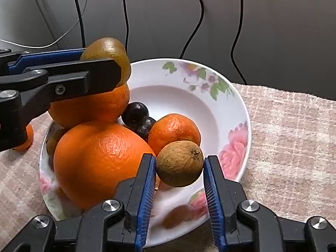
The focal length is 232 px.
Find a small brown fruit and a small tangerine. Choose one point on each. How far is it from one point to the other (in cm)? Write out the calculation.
Small brown fruit: at (179, 162), depth ≈ 11.2 cm
Small tangerine: at (174, 130), depth ≈ 15.8 cm
Gap in the image plane ≈ 1.1 cm
Depth gap = 15.8 - 11.2 = 4.6 cm
Distance = √(gap in the image plane² + depth gap²) = √(1.1² + 4.6²) = 4.7 cm
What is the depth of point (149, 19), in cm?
38.6
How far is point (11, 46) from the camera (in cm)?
43.6
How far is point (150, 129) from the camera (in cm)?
18.5
